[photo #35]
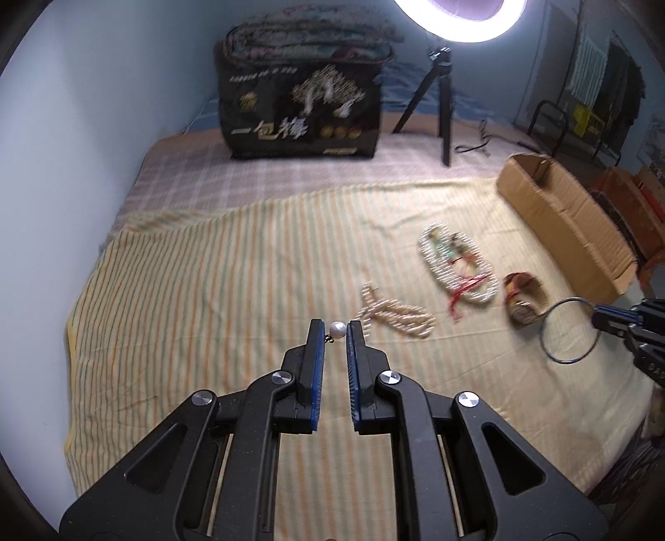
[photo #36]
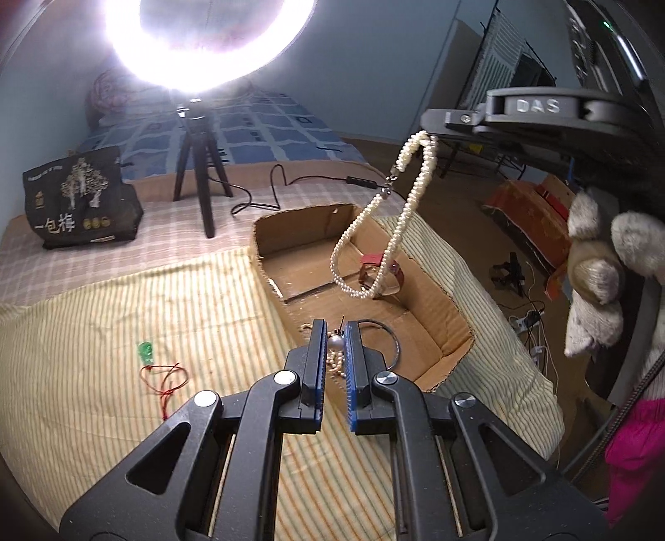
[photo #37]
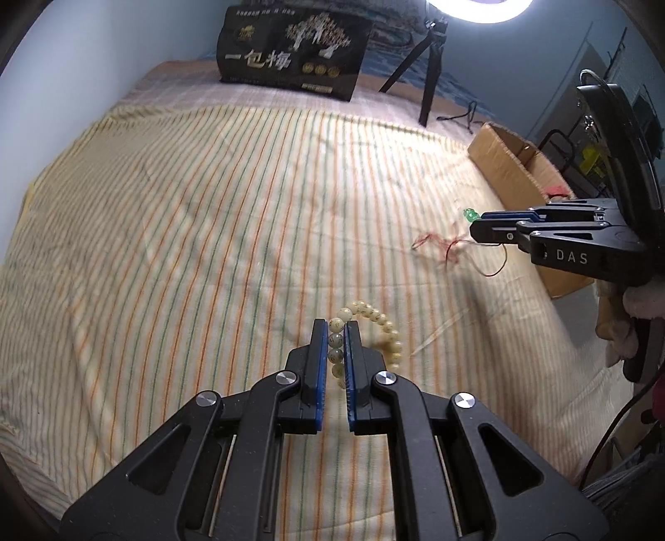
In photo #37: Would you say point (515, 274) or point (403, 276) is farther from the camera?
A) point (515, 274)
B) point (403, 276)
A)
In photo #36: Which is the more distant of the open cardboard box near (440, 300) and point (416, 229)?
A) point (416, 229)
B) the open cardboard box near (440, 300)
A)
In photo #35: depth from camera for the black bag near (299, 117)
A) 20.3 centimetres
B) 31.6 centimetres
B)
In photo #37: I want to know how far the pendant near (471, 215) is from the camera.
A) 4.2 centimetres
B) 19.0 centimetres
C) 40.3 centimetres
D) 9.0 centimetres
B)
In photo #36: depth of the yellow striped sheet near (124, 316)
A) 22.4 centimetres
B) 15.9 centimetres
A)
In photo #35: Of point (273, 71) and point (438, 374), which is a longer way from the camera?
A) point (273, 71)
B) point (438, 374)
A)
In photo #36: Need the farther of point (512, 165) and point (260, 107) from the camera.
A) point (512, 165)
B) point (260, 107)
A)
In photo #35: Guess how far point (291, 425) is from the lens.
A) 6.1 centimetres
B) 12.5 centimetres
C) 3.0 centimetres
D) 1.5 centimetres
A)
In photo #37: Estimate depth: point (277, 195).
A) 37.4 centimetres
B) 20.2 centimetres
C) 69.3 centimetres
B)
